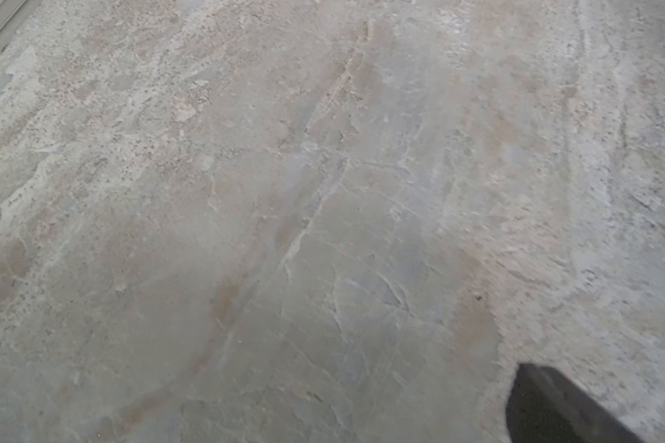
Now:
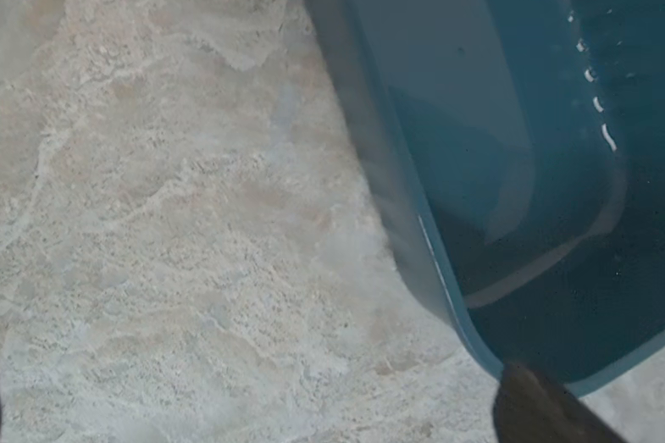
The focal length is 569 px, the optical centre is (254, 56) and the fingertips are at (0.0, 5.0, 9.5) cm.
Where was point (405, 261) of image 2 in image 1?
out of view
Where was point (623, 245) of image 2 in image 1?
out of view
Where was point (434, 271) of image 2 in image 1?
out of view
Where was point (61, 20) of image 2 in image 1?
[499, 347]
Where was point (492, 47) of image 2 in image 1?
out of view
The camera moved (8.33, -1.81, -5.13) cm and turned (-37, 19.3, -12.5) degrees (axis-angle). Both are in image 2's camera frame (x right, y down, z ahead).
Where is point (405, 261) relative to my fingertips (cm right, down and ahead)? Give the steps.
In image 1: out of view, so can't triangulate
Estimated depth ≈ 24.3 cm
Right of the camera ≈ 6.5 cm
Down from the camera ≈ 8.2 cm
Offset = (right, down, depth) - fingertips = (6.5, 8.2, 24.3) - (0.0, 5.0, 9.5) = (6.5, 3.2, 14.8) cm
Between the fingers? no
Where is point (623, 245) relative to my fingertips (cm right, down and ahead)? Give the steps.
In image 1: out of view, so can't triangulate
Estimated depth ≈ 28.5 cm
Right of the camera ≈ 18.6 cm
Down from the camera ≈ 8.8 cm
Offset = (right, down, depth) - fingertips = (18.6, 8.8, 28.5) - (0.0, 5.0, 9.5) = (18.6, 3.8, 19.0) cm
Between the fingers? no
